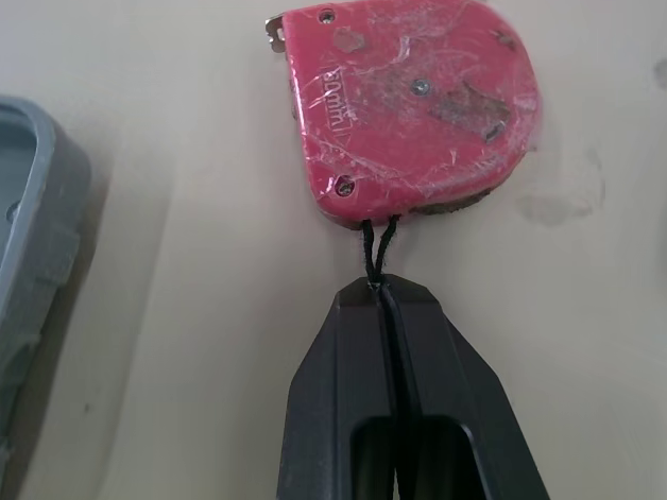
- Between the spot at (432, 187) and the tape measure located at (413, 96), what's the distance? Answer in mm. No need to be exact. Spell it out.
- twenty-four millimetres
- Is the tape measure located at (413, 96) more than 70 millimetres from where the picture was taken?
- yes
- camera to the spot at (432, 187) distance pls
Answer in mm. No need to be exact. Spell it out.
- ninety-three millimetres
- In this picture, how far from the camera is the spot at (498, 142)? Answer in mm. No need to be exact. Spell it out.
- ninety-six millimetres
